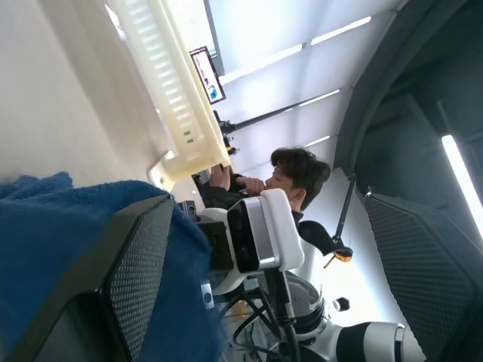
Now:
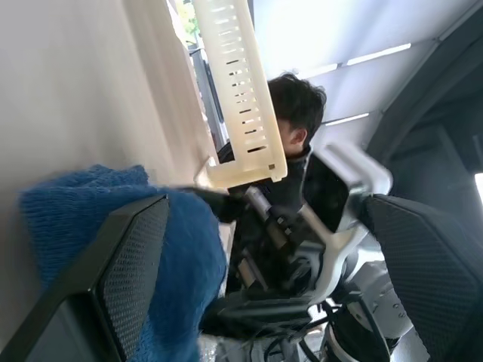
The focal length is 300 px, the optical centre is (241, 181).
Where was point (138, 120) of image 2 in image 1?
[73, 128]
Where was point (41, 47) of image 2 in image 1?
out of view
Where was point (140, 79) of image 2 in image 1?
[75, 92]
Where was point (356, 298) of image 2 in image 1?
hidden
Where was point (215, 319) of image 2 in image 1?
hidden
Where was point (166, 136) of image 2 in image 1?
[110, 139]
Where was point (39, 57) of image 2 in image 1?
out of view
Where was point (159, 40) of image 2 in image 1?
[98, 50]
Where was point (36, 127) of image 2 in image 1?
out of view
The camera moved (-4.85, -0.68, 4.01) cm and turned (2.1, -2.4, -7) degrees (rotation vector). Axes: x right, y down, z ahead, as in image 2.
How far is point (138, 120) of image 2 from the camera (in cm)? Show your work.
Same point in image 1: (73, 128)
Lens distortion: small
Without the rotation = (73, 128) rotated by (-2.1, 2.4, 7) degrees = (97, 122)
Parallax in x = 97 - 138 = -41 px
Pixels from centre = 97 - 241 = -144 px
Depth = (focal length × move right - pixels from centre × move ahead) / parallax = (300 × (-4.85) - (-144) × 4.01) / (-41) = (-1455 - (-577.44)) / (-41) = -877.56 / (-41) = 21.4 cm
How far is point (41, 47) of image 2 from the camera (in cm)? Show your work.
Same point in image 1: out of view, so can't triangulate
Depth by eye ≈ 11.5 cm
